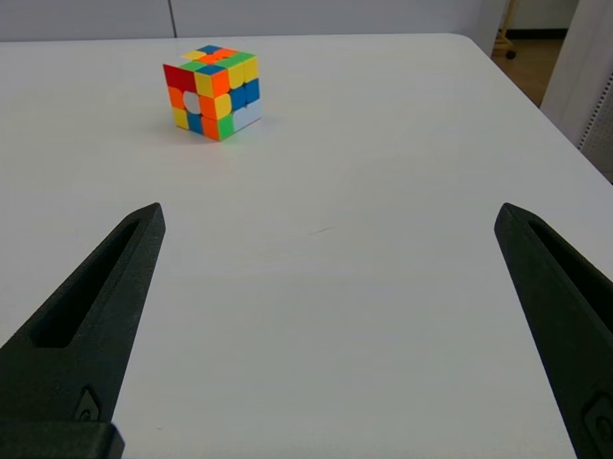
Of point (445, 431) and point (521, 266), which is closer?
point (521, 266)

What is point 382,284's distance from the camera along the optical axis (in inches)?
10.22

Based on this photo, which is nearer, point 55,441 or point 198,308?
point 55,441

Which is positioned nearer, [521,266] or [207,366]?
[521,266]

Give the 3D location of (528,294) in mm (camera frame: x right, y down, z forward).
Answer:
(57, 17, 116)

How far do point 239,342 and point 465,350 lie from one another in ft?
0.390

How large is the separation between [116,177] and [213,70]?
11.7cm

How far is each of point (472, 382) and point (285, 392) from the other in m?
0.094

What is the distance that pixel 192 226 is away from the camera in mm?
282

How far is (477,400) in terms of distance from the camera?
21.1cm

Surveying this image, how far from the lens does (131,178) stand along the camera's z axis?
0.317 m

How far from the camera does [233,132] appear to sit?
385 mm

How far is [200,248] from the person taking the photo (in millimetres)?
268

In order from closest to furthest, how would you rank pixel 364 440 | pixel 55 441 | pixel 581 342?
pixel 55 441 < pixel 581 342 < pixel 364 440

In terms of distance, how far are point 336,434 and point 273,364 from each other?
46mm

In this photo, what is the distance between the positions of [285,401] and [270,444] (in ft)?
0.072

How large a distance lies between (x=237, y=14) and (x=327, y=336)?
1.550 ft

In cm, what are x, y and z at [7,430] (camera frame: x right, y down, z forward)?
(-4.4, 3.0, 5.5)

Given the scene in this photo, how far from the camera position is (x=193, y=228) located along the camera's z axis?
0.923 ft

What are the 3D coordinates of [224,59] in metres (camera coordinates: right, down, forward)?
(-0.069, -0.144, 0.361)

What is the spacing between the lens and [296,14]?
560mm

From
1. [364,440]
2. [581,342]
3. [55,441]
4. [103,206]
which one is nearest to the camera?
[55,441]

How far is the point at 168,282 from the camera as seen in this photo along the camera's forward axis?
0.248 m
